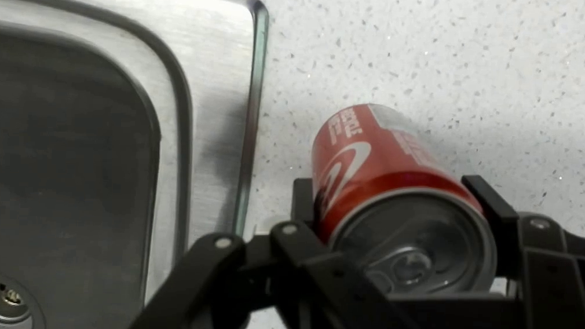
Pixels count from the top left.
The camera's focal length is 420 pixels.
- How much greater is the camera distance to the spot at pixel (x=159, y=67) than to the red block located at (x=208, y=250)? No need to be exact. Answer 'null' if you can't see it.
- null
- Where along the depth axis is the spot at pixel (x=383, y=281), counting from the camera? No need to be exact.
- 0.14 m
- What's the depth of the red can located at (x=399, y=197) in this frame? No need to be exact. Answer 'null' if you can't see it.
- 0.13 m
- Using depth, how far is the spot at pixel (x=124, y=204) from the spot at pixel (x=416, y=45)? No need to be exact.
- 0.27 m
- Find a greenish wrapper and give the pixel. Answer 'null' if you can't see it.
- null
